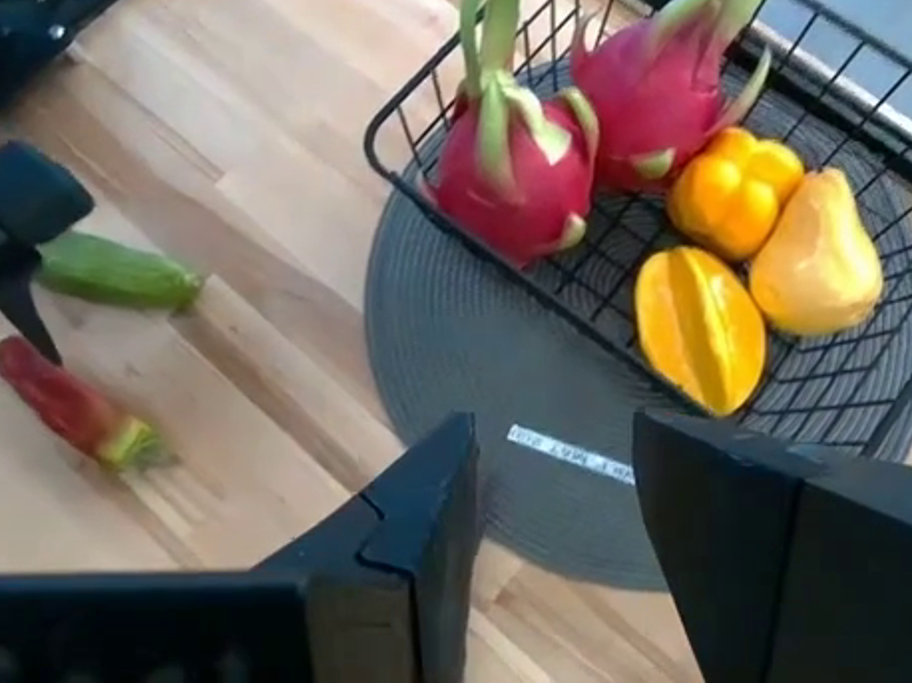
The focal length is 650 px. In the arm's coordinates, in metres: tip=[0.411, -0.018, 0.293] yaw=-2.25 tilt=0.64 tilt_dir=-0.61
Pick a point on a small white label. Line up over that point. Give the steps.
Small white label: at (570, 455)
Spot straight below the gripper: (542, 491)
Error right in the picture ≈ 0.017 m
Error up in the picture ≈ 0.023 m
Picture right, in the arm's axes = (cos(yaw), sin(yaw)) = (cos(-2.25), sin(-2.25)) = (-0.628, -0.778)
Picture up, in the arm's axes = (-sin(yaw), cos(yaw)) = (0.778, -0.628)
Move = error right · picture right + error up · picture up = 0.017 · (-0.628, -0.778) + 0.023 · (0.778, -0.628) = (0.007, -0.028) m
Target = tip + move = (0.411, -0.018) + (0.007, -0.028) = (0.418, -0.046) m
Length of the move = √(0.007² + (-0.028)²) = 0.029 m
Lined up already (within 0.02 m)? 0.029 ≥ 0.02, so no
